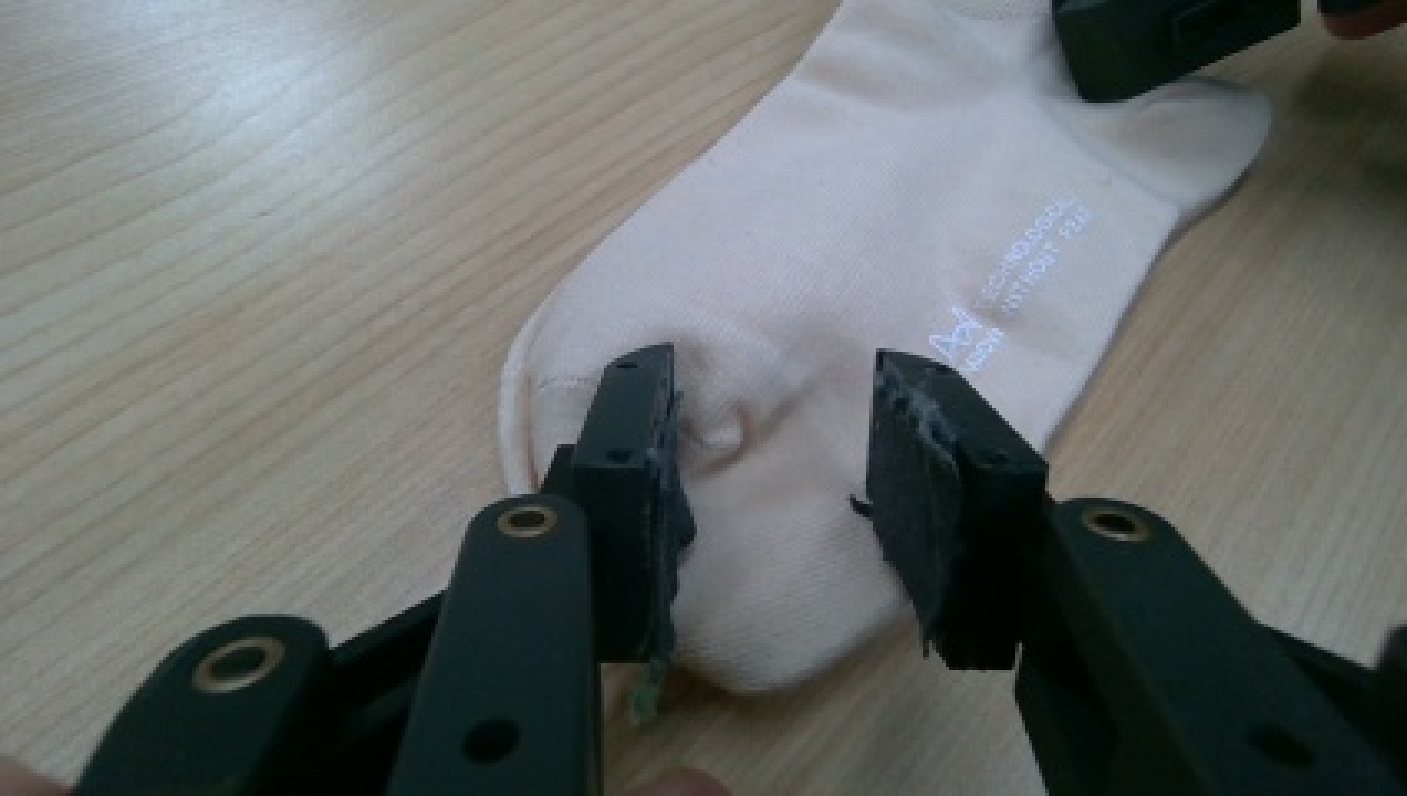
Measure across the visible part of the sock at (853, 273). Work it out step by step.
Actual size: about 8.1 cm
Edge pixels: (709, 150), (1046, 439)
Apparent size = sqrt((1046 - 709)^2 + (439 - 150)^2) = 444 px
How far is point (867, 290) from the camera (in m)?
0.115
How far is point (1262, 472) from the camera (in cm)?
12.8
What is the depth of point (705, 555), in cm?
9.3
